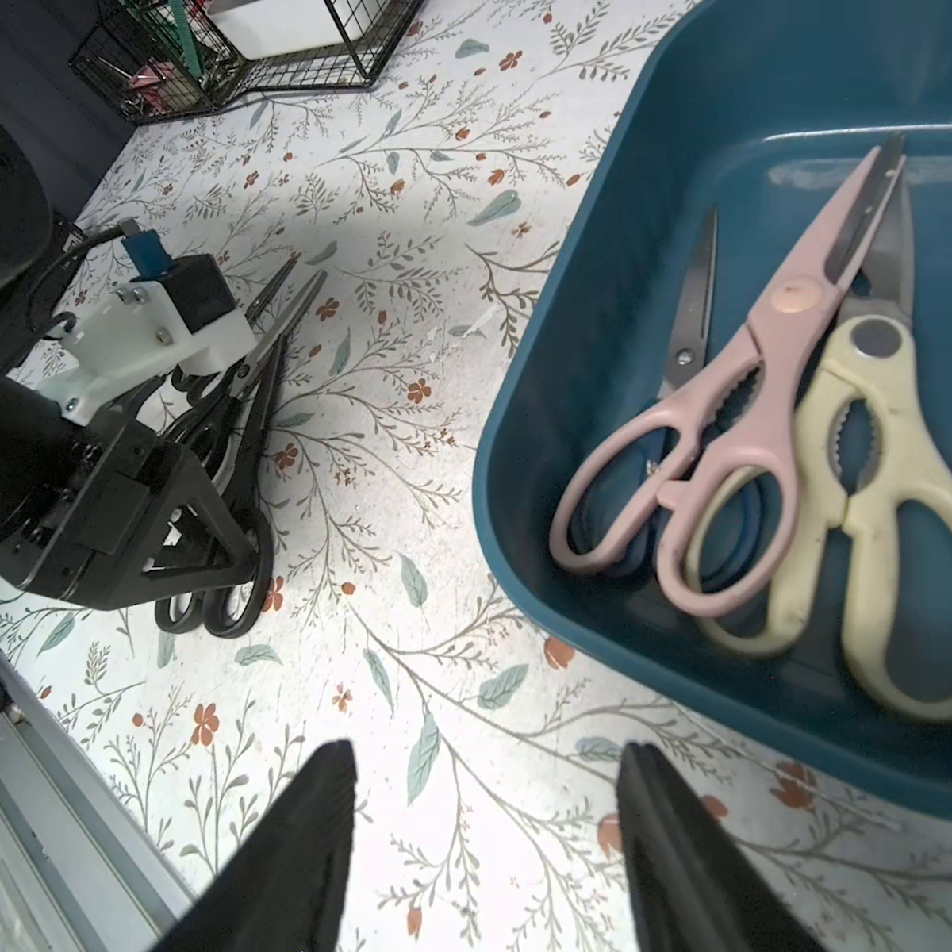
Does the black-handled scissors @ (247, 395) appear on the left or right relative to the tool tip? Left.
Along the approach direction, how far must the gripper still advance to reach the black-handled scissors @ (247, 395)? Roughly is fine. 0.25 m.
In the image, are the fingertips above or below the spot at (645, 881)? Above.
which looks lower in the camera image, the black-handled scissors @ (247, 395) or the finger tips The finger tips.
